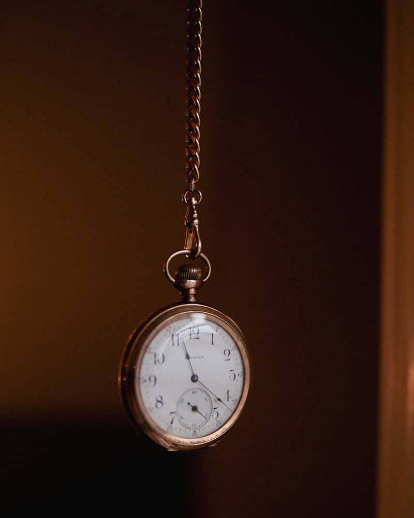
Q1. In this image, is the gold watch case over 20 centimeters away from the camera? Reply YES or NO.
A1. YES

Q2. For this image, determine the depth of the spot at pixel (12,282).
A2. 37.2 centimeters

Q3. Now find how far the gold watch case located at (134,368) is from the spot at pixel (12,282).
A3. 10.2 centimeters

